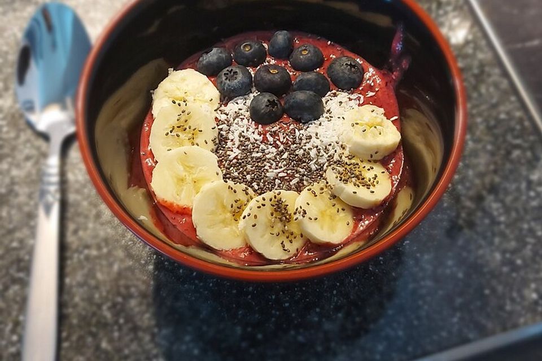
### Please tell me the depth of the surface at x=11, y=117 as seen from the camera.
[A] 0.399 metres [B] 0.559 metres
A

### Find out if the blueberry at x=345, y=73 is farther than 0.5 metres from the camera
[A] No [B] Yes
A

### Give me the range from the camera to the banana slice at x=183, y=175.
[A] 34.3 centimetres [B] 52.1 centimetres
A

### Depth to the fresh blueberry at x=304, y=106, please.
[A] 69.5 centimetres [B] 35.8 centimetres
B

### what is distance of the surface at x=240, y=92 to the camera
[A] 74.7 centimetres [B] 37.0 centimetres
B

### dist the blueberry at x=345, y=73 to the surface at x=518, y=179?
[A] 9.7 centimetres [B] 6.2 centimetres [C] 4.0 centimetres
A

